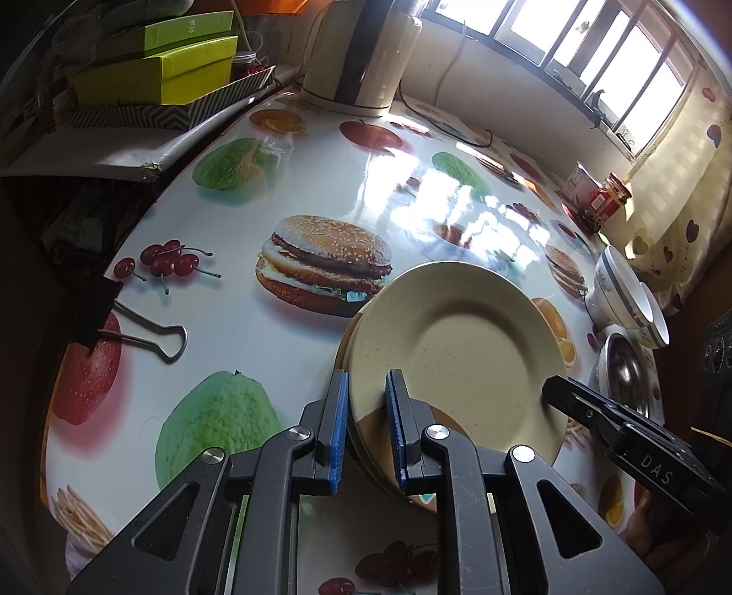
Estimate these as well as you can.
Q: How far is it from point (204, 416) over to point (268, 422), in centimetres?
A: 3 centimetres or so.
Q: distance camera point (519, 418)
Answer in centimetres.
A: Close to 14 centimetres.
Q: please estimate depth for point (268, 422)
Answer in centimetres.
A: Roughly 13 centimetres from the viewpoint.
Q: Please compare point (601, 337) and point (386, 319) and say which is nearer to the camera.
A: The closer one is point (386, 319).
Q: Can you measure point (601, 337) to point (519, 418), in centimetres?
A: Approximately 24 centimetres.
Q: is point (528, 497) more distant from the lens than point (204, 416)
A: no
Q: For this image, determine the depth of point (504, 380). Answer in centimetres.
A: Close to 15 centimetres.
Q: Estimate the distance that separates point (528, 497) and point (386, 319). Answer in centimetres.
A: Best guess: 10 centimetres.
